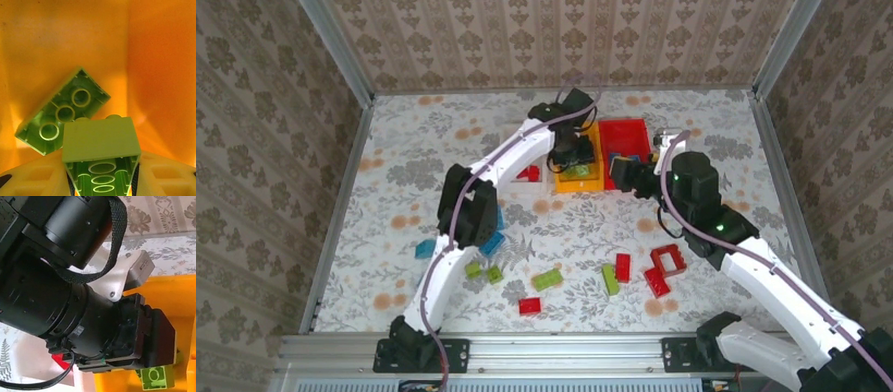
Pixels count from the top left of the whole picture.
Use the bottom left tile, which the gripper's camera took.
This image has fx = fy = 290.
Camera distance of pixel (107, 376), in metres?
0.350 metres
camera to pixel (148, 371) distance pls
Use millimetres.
323 millimetres
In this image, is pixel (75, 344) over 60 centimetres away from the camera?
no
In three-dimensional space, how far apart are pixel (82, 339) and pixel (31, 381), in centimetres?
20.8 centimetres
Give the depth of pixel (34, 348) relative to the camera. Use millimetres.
442 millimetres
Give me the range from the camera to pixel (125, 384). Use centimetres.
38.4 centimetres
